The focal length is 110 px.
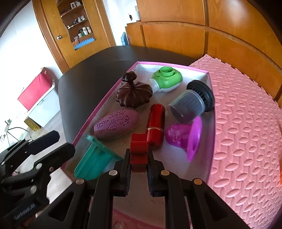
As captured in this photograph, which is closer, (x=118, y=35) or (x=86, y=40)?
(x=118, y=35)

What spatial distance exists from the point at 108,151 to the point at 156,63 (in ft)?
0.758

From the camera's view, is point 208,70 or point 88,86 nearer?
point 208,70

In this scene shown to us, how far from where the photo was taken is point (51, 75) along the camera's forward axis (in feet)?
3.744

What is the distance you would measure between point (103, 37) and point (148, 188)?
199.8 centimetres

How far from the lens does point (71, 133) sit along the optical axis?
0.244 m

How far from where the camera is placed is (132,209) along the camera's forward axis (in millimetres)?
107

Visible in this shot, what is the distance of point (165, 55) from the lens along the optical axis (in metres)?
0.402

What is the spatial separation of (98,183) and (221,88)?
0.982 ft

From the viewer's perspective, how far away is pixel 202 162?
12.4 cm

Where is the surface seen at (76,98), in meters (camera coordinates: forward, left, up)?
(0.338, 0.222, 0.089)

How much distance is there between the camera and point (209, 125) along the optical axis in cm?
14.3

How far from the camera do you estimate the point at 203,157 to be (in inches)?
5.00

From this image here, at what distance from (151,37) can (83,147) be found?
2.079 feet

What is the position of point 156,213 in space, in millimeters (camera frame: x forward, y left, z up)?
(99, -22, -114)

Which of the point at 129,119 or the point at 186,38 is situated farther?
the point at 186,38

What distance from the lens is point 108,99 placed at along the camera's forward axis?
0.199 m
